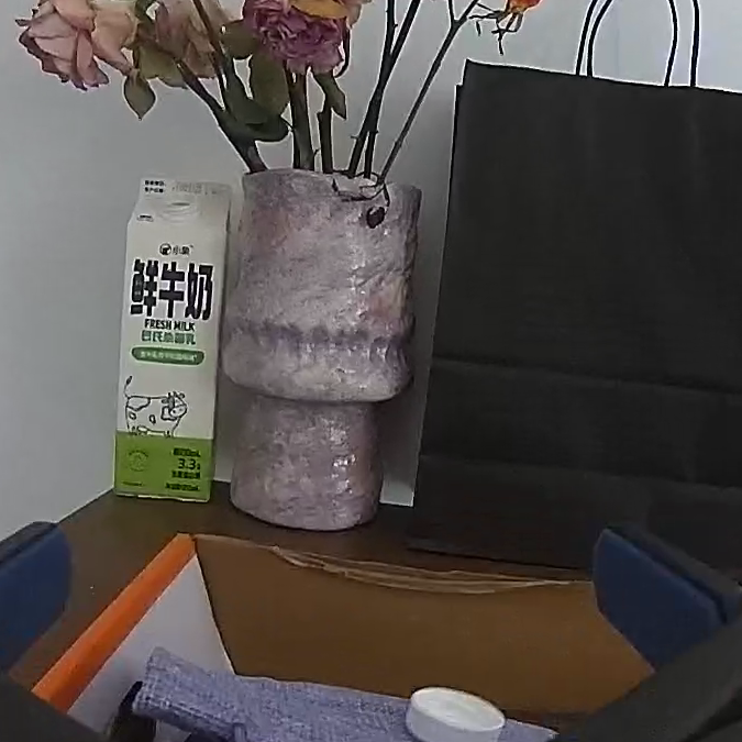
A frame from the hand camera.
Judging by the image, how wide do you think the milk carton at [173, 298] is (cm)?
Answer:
roughly 7.0 centimeters
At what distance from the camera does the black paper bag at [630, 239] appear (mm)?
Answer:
Close to 503 millimeters.
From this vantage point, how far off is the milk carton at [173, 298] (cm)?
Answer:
It's 57.1 centimeters away.
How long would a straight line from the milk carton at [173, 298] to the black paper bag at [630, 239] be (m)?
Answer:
Roughly 0.313 meters in a straight line.
